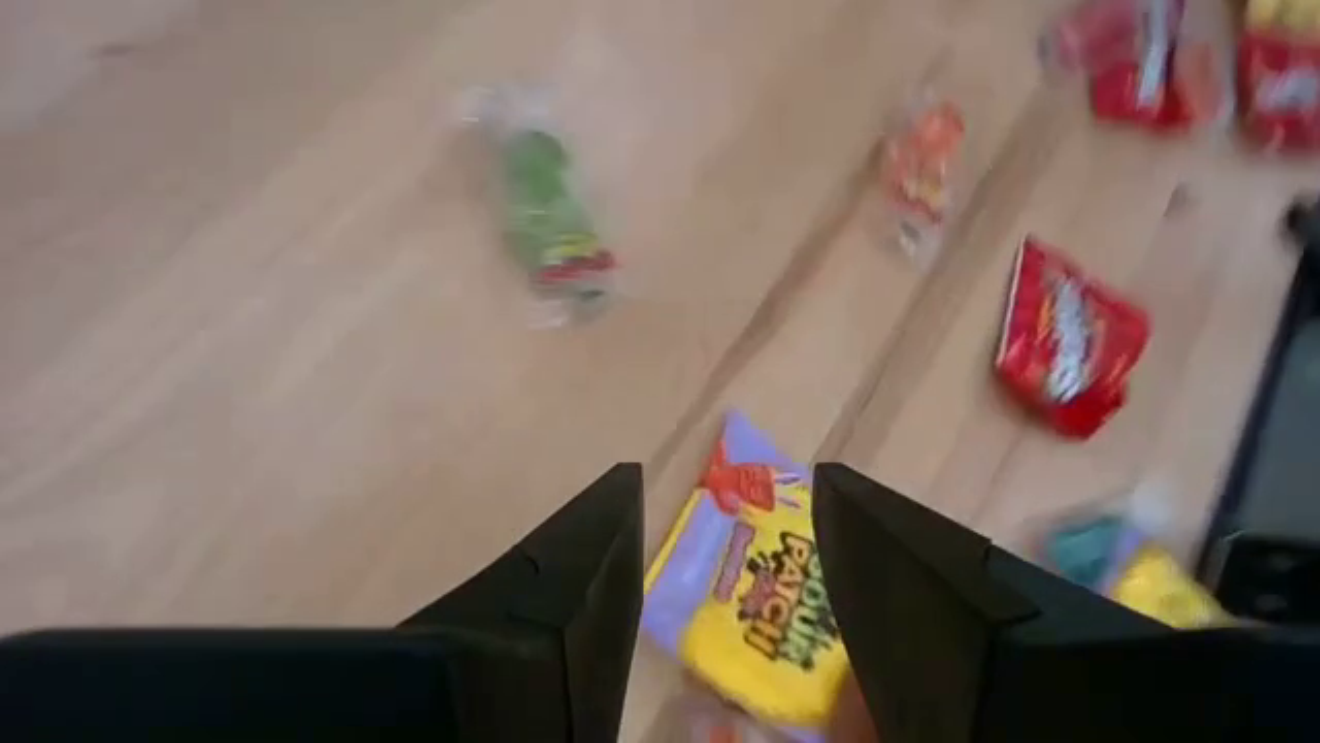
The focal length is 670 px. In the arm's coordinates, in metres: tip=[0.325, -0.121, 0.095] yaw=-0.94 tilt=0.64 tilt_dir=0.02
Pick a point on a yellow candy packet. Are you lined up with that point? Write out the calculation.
Yellow candy packet: at (735, 609)
Spot straight below the gripper: (567, 493)
Gap right in the picture ≈ 0.052 m
Gap up in the picture ≈ -0.036 m
Picture right, in the arm's axes = (cos(yaw), sin(yaw)) = (cos(-0.94), sin(-0.94)) = (0.590, -0.808)
Picture up, in the arm's axes = (-sin(yaw), cos(yaw)) = (0.808, 0.590)
Move = gap right * picture right + gap up * picture up = 0.052 * (0.590, -0.808) + (-0.036) * (0.808, 0.590) = (0.002, -0.063) m
Target = tip + move = (0.325, -0.121) + (0.002, -0.063) = (0.327, -0.184) m
Distance to move = sqrt(0.002^2 + (-0.063)^2) = 0.063 m
Lined up (within 0.02 m)? 0.063 >= 0.02, so no
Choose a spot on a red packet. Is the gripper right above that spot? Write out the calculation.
Red packet: at (1075, 337)
Spot straight below the gripper: (567, 493)
Gap right in the picture ≈ 0.207 m
Gap up in the picture ≈ 0.062 m
Picture right, in the arm's axes = (cos(yaw), sin(yaw)) = (cos(-0.94), sin(-0.94)) = (0.590, -0.808)
Picture up, in the arm's axes = (-sin(yaw), cos(yaw)) = (0.808, 0.590)
Move = gap right * picture right + gap up * picture up = 0.207 * (0.590, -0.808) + 0.062 * (0.808, 0.590) = (0.172, -0.131) m
Target = tip + move = (0.325, -0.121) + (0.172, -0.131) = (0.497, -0.252) m
Distance to move = sqrt(0.172^2 + (-0.131)^2) = 0.216 m
Lined up (within 0.02 m)? 0.216 >= 0.02, so no
